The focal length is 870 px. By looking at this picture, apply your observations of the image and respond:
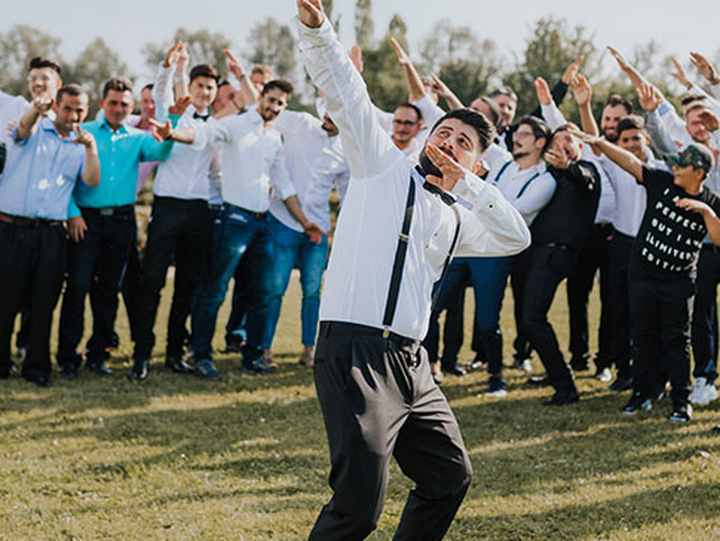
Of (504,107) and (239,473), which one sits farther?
(504,107)

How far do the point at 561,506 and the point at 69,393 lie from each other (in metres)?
4.44

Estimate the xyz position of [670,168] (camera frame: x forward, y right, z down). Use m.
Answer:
(7.16, 2.61, -0.85)

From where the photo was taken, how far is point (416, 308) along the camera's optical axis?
3606mm

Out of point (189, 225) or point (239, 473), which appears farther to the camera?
point (189, 225)

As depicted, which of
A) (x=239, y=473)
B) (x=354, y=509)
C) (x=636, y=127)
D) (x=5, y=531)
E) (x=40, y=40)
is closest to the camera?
(x=354, y=509)

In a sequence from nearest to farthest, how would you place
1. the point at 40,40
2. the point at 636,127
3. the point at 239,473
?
the point at 239,473, the point at 636,127, the point at 40,40

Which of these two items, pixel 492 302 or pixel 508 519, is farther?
pixel 492 302

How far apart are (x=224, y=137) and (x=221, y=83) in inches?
32.0

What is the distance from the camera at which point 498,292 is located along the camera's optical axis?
792cm

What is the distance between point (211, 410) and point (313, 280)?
193cm

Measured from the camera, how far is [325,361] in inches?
140

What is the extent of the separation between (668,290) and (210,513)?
161 inches

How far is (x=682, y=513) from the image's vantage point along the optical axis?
5196 mm

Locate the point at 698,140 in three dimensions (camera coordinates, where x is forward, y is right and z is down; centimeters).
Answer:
(727, 290, -111)

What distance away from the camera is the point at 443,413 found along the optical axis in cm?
379

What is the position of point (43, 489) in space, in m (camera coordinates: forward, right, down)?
(5.40, -1.86, 1.29)

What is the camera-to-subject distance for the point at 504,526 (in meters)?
4.95

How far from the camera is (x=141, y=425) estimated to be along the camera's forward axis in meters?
6.80

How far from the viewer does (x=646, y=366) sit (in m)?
7.40

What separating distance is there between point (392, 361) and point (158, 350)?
6737mm

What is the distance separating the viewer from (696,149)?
6.78 meters

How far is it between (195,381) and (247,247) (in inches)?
53.0
